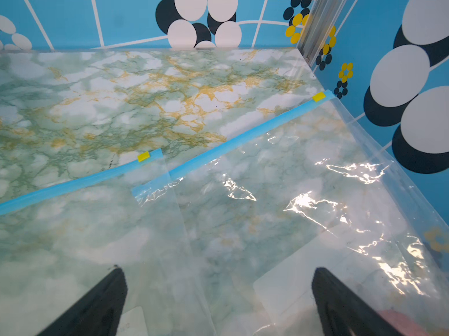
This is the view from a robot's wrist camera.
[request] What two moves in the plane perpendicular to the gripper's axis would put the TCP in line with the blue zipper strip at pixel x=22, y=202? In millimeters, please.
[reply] To line the gripper up with the blue zipper strip at pixel x=22, y=202 in its own frame, it should move 200 mm left and 29 mm down.
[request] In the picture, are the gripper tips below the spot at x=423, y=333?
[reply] No.
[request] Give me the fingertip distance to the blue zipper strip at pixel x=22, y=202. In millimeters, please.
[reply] The fingertips are 225 mm from the blue zipper strip at pixel x=22, y=202.
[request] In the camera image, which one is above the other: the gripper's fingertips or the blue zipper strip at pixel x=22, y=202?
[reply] In the camera image, the blue zipper strip at pixel x=22, y=202 is above the gripper's fingertips.
